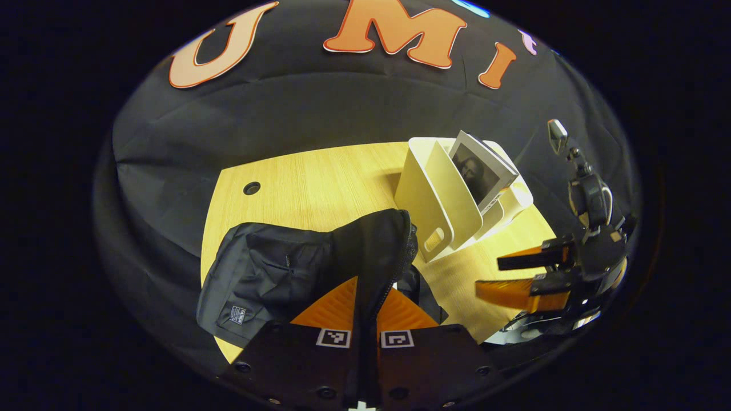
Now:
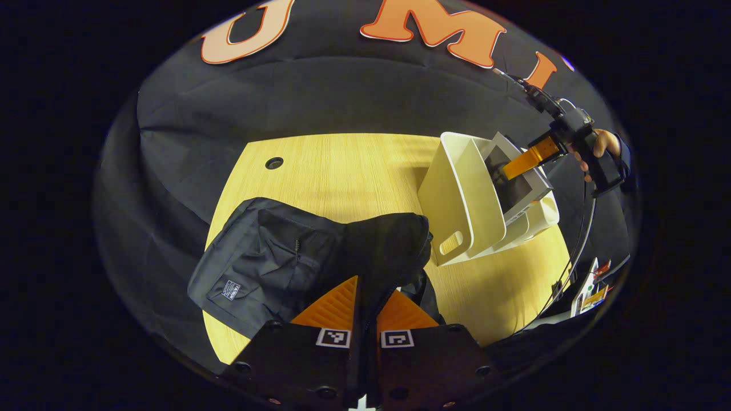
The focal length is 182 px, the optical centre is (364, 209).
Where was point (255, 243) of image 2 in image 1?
[249, 267]
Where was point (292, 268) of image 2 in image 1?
[289, 283]
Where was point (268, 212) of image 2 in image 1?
[255, 235]
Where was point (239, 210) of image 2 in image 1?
[227, 238]
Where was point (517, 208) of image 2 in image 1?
[489, 198]
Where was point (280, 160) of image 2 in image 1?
[256, 184]
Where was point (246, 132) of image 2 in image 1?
[219, 159]
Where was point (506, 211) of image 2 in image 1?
[479, 202]
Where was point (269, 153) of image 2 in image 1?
[245, 178]
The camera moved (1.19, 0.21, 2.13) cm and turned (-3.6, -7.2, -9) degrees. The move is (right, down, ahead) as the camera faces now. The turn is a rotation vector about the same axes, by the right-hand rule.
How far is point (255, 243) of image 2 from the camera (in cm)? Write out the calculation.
Same point in image 1: (249, 267)
Lens distortion: too large to triangulate
Estimated depth ≈ 28.1 cm
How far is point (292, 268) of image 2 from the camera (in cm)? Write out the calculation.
Same point in image 1: (289, 283)
Lens distortion: too large to triangulate
Estimated depth ≈ 27.7 cm
